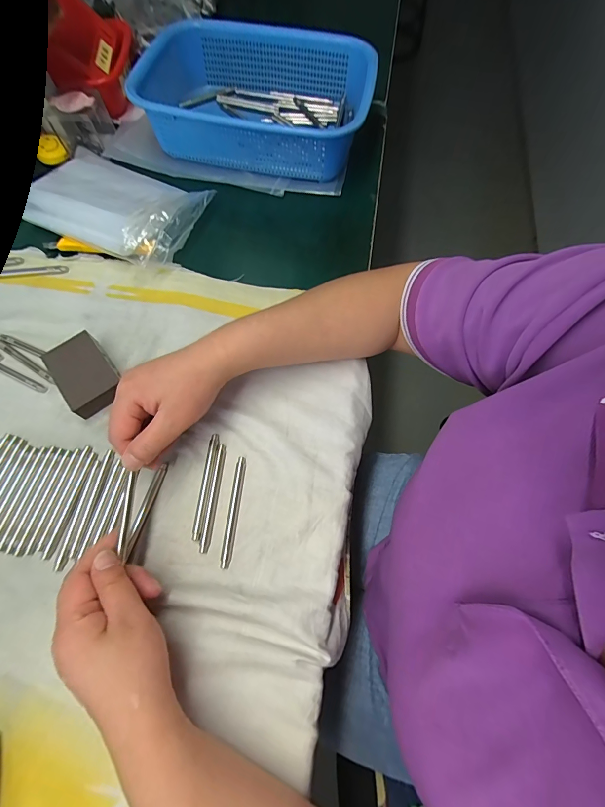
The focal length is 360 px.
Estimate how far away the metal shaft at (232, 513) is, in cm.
31.9
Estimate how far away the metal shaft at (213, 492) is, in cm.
32.3
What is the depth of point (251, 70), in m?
0.45
